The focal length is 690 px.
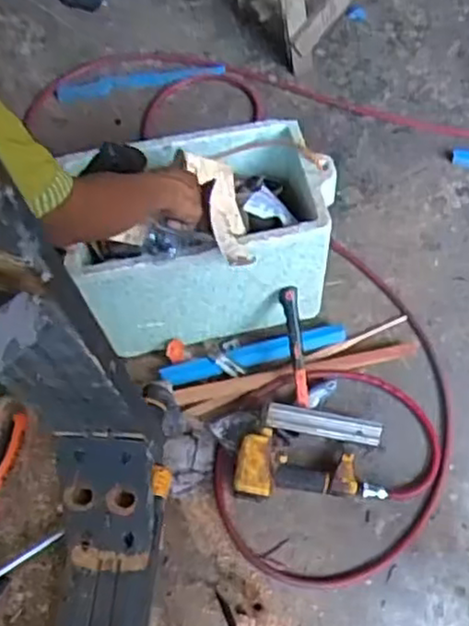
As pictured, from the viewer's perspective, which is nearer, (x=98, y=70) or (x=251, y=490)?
(x=251, y=490)

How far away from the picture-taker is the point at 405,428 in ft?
3.814

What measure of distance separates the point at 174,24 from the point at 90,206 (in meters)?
1.273

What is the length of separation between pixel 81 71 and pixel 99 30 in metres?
0.160

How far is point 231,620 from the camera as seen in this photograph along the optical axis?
1020mm

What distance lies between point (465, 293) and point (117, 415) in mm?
988

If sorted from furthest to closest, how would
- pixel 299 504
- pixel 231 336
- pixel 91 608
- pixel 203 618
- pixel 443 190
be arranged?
pixel 443 190 → pixel 231 336 → pixel 299 504 → pixel 203 618 → pixel 91 608

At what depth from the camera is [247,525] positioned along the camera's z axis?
112.9cm

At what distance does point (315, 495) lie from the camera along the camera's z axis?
1.141 metres

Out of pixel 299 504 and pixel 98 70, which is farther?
pixel 98 70

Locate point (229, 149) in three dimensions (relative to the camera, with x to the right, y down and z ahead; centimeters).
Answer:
(-0.4, -27.3, 118.7)

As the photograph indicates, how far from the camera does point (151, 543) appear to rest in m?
0.541

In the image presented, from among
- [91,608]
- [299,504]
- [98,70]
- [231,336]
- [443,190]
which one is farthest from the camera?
[98,70]

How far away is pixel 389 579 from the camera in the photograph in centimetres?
107.1

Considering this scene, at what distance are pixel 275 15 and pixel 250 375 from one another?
0.910m

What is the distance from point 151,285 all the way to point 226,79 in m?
0.772

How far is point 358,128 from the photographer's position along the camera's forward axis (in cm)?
154.1

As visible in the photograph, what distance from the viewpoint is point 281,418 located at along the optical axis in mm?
1160

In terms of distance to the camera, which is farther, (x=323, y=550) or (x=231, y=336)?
(x=231, y=336)

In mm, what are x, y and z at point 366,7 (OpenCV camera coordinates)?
(344, -783, 1800)

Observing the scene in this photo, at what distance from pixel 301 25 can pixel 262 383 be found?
884 millimetres

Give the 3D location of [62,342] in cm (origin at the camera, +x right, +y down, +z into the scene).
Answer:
(-8.9, 1.6, 37.2)

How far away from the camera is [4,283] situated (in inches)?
12.69
